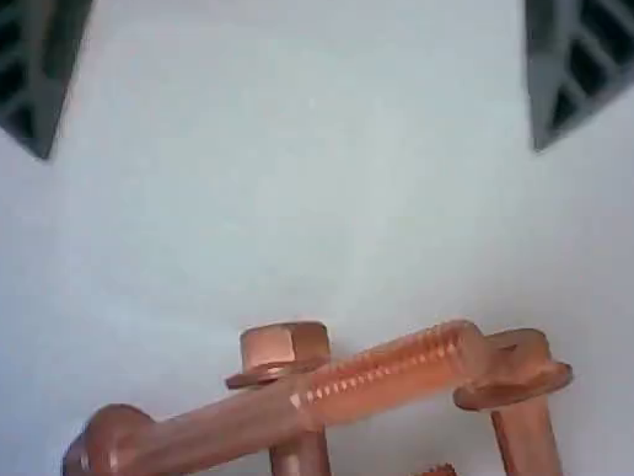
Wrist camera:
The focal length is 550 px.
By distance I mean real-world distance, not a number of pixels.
> How far from the spot at (565, 314) is the spot at (286, 54)?
roughly 14.5 centimeters
> Depth estimate for the spot at (286, 54), please.
roughly 22.0 centimeters
> Estimate the camera's range to the spot at (581, 235).
roughly 20.5 centimeters
